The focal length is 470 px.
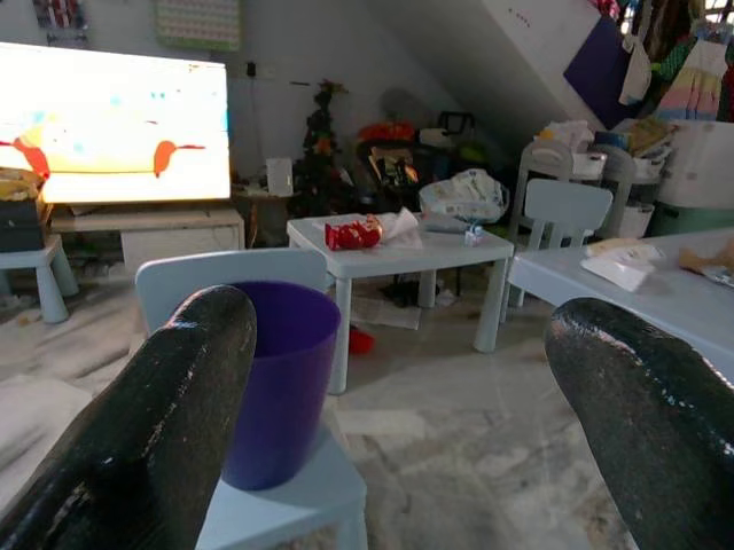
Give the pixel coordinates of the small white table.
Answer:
[411,258]

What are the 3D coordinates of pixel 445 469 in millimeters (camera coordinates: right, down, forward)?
(205, 539, 1257)

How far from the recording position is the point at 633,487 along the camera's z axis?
74mm

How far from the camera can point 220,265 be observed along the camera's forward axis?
2.922ft

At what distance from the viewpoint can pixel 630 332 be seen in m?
0.081

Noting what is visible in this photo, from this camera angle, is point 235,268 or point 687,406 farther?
point 235,268

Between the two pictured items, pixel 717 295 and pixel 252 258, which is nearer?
pixel 717 295

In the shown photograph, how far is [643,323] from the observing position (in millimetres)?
85

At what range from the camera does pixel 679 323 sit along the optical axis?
497mm

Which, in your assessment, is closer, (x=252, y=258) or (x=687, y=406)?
(x=687, y=406)

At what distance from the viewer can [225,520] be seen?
2.503 ft

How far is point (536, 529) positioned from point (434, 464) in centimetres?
29.1

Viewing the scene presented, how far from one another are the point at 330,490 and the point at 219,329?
0.852m

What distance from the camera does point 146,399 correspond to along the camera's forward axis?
6.1cm

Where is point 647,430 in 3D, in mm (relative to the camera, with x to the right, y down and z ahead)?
(42, 24, 71)

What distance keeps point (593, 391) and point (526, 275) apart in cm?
59.6

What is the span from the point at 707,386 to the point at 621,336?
0.66 inches

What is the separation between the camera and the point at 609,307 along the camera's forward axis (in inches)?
3.71
